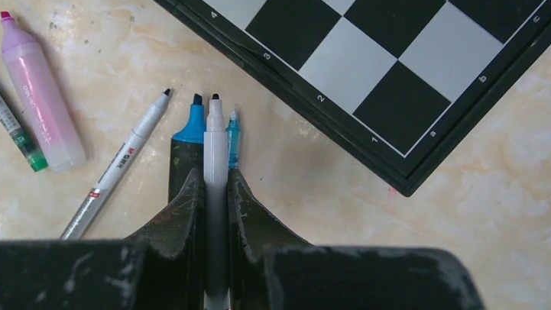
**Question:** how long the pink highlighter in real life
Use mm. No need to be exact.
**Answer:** 103 mm

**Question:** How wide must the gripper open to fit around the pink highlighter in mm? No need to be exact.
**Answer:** 22 mm

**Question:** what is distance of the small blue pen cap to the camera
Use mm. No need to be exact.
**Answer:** 187 mm

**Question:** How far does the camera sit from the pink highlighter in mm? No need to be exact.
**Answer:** 195 mm

